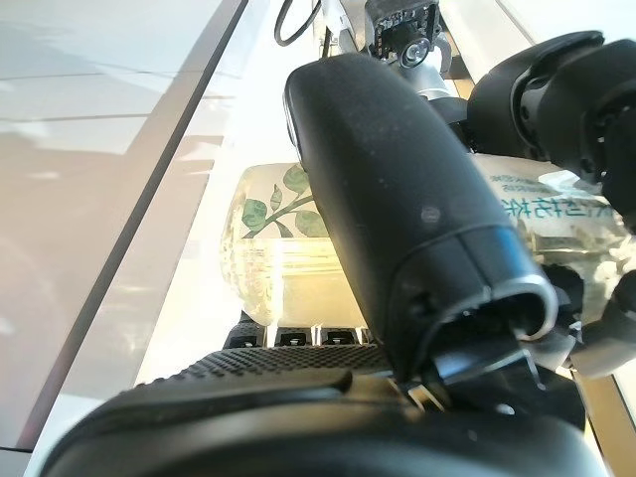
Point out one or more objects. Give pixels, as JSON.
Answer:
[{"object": "bottle", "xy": [284, 258]}]

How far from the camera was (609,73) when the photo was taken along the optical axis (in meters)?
0.067

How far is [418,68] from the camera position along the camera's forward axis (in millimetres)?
179

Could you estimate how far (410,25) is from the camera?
0.163 metres

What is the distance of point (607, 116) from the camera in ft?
0.220
